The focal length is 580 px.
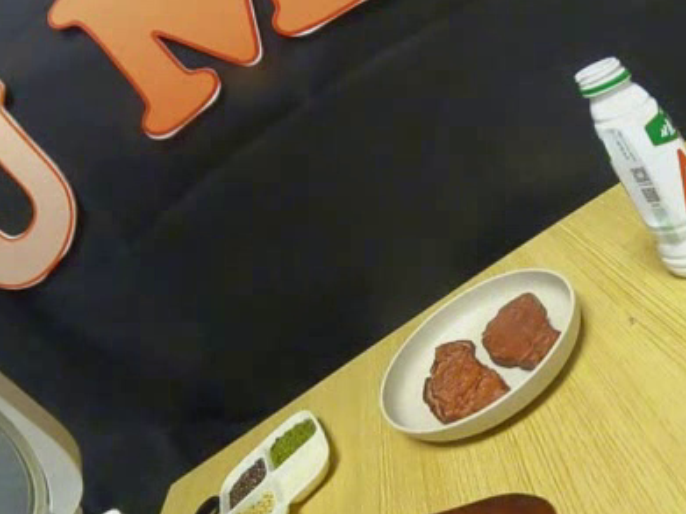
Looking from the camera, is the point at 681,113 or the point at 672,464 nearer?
the point at 672,464

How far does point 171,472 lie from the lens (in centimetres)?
101.3

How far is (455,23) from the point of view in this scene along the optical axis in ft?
2.072

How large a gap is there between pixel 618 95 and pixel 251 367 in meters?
0.704

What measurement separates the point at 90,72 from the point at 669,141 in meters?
0.700

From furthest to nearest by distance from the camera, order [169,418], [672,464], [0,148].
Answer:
[169,418] > [0,148] > [672,464]

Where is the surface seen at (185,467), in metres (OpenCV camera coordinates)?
(-0.323, 0.442, 0.996)

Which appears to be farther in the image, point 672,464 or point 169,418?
point 169,418

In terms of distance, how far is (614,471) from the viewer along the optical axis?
11.34 inches

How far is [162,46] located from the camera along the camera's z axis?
2.192ft

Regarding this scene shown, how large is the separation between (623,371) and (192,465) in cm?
87.9

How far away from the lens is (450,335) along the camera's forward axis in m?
0.567

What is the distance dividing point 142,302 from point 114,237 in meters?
0.125

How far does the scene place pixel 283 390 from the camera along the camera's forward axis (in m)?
0.887

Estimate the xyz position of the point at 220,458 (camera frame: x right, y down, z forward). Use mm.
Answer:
(-196, 332, 786)

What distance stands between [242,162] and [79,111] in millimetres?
263

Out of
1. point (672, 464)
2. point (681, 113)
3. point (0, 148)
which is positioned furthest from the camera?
point (0, 148)

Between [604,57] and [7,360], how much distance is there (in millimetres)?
1128

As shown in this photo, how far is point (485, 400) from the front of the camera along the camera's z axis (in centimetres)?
42.8

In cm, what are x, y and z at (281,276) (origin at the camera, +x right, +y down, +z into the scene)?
(-8.7, 2.9, 79.7)

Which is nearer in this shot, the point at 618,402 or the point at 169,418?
the point at 618,402

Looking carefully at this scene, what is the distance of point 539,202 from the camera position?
71.4cm

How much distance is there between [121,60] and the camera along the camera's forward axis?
2.222 ft
